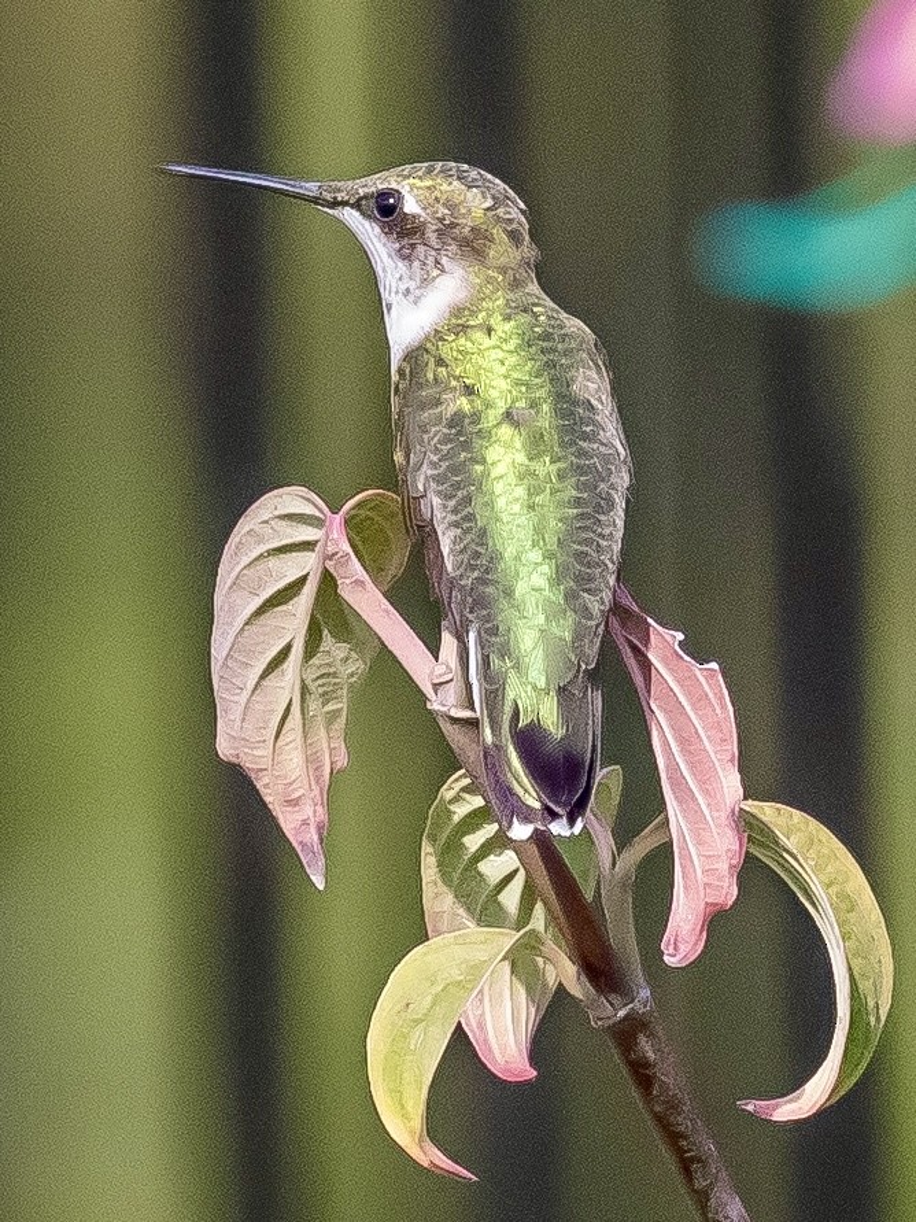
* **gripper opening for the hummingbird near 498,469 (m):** 0.023
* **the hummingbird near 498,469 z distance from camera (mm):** 201
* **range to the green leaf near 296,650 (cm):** 20.5
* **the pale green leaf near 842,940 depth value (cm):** 20.7
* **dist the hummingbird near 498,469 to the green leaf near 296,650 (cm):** 2.8
